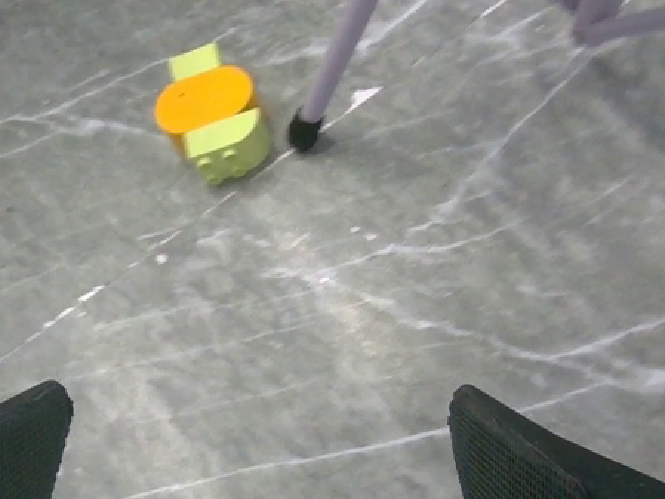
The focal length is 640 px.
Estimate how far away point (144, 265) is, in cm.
40.6
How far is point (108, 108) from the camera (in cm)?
45.0
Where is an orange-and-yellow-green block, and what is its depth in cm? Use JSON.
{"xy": [209, 114], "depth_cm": 38.8}
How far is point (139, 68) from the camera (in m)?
0.45
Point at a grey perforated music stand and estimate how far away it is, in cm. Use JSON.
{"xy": [593, 3], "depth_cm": 32.7}
